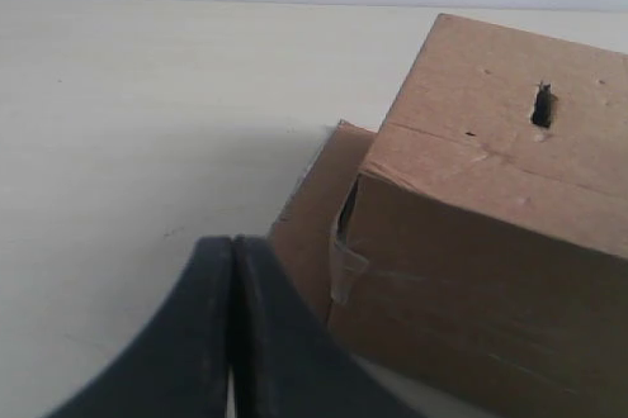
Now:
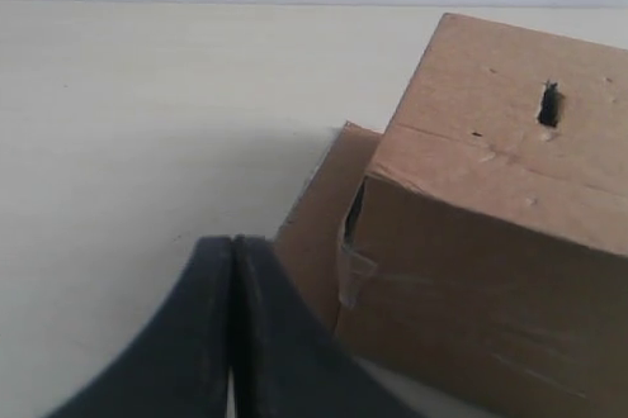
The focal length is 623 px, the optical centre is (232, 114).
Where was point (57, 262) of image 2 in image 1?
[50, 257]
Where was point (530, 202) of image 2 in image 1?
[523, 201]
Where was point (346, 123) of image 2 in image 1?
[340, 122]
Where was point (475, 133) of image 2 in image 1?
[468, 133]
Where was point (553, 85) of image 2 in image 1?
[546, 86]
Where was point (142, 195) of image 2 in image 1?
[136, 191]
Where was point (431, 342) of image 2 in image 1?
[423, 340]
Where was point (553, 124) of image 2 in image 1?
[546, 125]
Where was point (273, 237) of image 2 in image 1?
[266, 234]
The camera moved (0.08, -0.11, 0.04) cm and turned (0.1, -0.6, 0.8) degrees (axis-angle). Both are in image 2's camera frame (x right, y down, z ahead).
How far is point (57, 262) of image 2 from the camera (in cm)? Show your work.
Same point in image 1: (50, 257)
Lens distortion: small
Without the rotation = (50, 257) rotated by (-0.1, 0.6, -0.8) degrees = (59, 260)
Disparity in x = 59 - 57 = 2 px, too small to triangulate
Depth by eye ≈ 34.1 cm
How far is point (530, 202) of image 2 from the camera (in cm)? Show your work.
Same point in image 1: (523, 201)
Lens distortion: small
Without the rotation = (523, 201) rotated by (-0.1, 0.6, -0.8) degrees = (532, 198)
Disparity in y = 198 - 202 = -4 px, too small to triangulate
Depth by eye ≈ 21.9 cm
